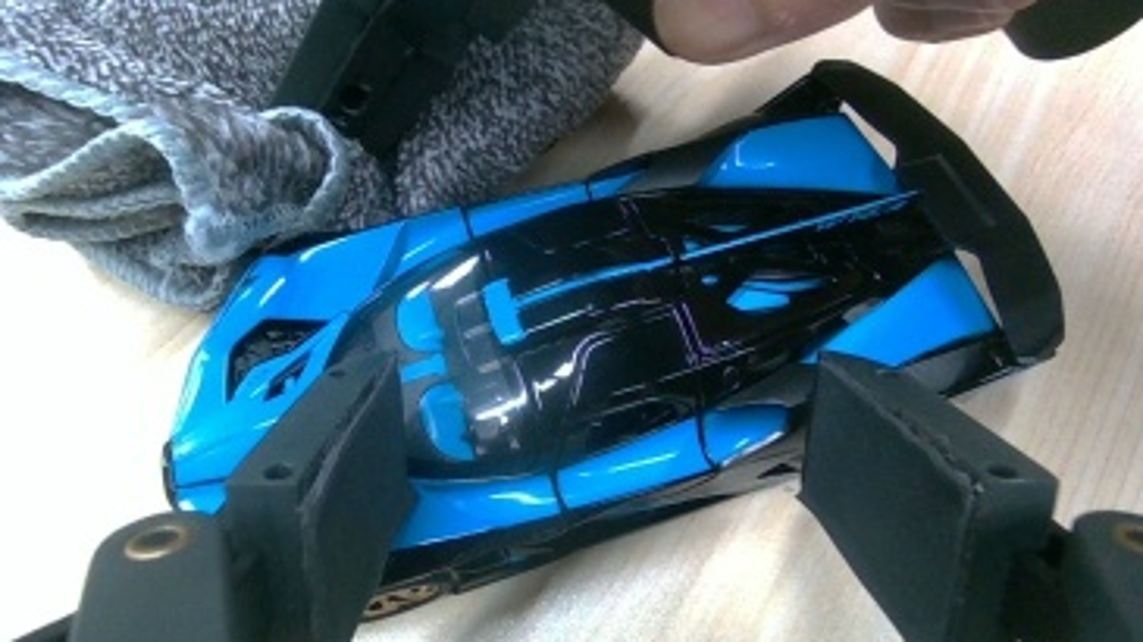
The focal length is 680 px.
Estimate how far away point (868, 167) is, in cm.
12.7
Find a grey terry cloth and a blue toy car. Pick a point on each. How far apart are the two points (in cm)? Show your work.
Grey terry cloth: at (73, 92), depth ≈ 11.7 cm
Blue toy car: at (609, 314), depth ≈ 11.3 cm
Gap in the image plane ≈ 10.0 cm
Depth gap = 11.7 − 11.3 = 0.4 cm
Distance = √(gap in the image plane² + depth gap²) = √(10.0² + 0.4²) = 10.0 cm
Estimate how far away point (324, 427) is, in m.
0.074
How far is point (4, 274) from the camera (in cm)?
15.6
